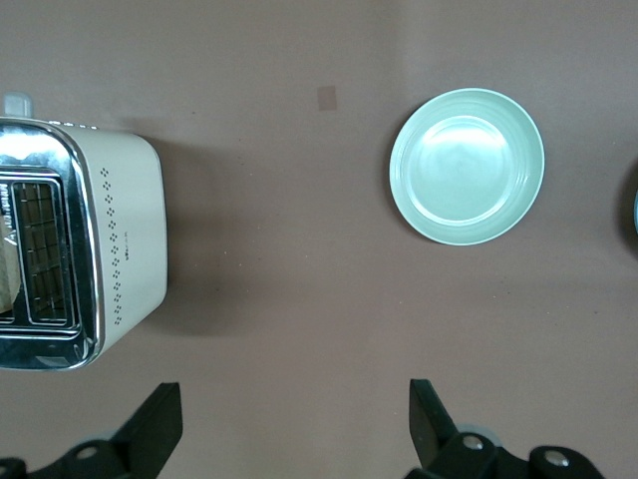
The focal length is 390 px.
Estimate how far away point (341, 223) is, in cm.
53.5
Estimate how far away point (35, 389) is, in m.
0.599
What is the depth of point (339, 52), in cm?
48.9
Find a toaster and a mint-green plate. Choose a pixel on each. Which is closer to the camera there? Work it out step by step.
Toaster: pixel (83, 222), depth ≈ 35.7 cm
Mint-green plate: pixel (469, 157), depth ≈ 50.7 cm
Comparison: 35.7 < 50.7
Closer to the camera: toaster
